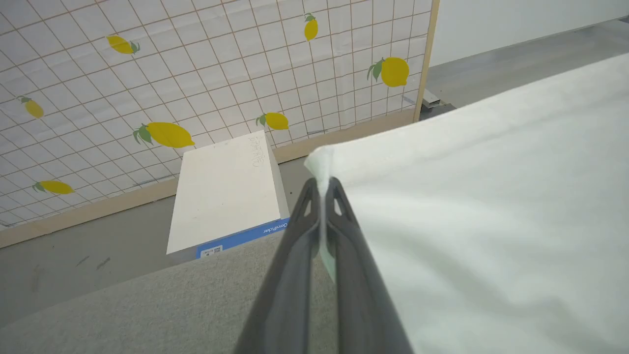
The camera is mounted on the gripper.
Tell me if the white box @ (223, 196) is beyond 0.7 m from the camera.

no

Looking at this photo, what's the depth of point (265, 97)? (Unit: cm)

59.3

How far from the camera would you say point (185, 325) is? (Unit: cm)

16.1

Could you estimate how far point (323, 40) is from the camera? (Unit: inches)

21.1

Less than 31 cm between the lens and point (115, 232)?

no

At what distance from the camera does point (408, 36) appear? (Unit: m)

0.579

